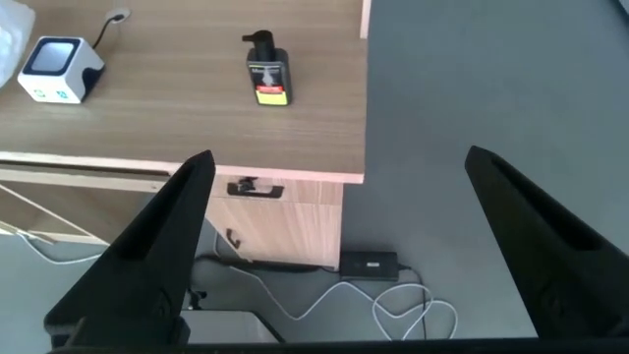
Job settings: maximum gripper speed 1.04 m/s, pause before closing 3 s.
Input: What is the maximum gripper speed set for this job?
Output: 1.04 m/s
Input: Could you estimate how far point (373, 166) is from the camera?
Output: 53.1 inches
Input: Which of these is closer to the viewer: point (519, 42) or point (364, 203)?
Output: Point (364, 203)
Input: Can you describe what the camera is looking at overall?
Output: The view looks down past two black gripper fingers at a wood-grain desk with a black pump bottle and a small white device with a dark top on it. Below the desk is a wooden cabinet with dark handles, and a black power adapter and a looping white cable lie on the grey floor.
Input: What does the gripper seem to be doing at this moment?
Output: It is held open and empty near the desk, perhaps about to reach for something, though the exact task isn't clear.
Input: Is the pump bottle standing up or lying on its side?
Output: Standing upright
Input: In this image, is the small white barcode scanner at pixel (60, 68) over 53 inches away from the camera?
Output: No
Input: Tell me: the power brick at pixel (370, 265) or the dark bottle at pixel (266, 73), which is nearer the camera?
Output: The dark bottle
